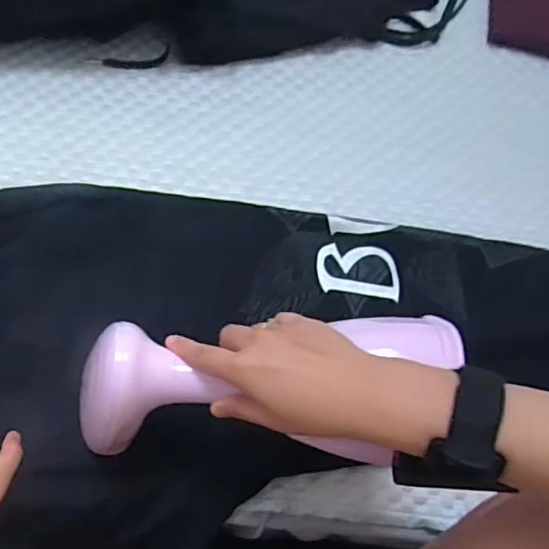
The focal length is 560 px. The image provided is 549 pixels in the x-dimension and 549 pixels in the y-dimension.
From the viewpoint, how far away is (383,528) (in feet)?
1.690

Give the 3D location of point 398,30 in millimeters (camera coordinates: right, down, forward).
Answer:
(133, -284, 790)

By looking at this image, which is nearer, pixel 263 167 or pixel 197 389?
pixel 197 389

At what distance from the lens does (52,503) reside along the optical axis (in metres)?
0.455

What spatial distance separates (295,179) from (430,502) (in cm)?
36.0

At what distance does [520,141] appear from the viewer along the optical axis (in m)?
0.748

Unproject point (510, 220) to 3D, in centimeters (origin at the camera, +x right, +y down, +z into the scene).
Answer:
(23.9, -4.7, 69.0)

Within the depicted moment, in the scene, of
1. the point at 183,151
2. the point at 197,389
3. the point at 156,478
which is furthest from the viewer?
the point at 183,151

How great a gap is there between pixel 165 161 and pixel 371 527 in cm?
43.0

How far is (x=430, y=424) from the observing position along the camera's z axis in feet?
1.020

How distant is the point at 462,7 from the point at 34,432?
2.404ft

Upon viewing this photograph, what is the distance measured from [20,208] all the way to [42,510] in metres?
0.297

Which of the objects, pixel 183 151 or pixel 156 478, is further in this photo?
pixel 183 151

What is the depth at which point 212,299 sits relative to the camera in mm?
573

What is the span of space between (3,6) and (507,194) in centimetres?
60.5

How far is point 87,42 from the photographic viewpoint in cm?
68.4

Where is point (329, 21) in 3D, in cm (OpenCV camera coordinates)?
(5.0, -29.1, 75.9)

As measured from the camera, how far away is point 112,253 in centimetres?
55.8

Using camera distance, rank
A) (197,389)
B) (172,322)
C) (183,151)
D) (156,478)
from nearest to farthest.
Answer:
(197,389)
(156,478)
(172,322)
(183,151)

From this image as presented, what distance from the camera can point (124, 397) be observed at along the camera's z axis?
375mm

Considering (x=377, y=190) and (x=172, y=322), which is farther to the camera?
(x=377, y=190)

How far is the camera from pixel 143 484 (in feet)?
1.574

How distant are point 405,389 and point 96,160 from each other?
0.432 meters
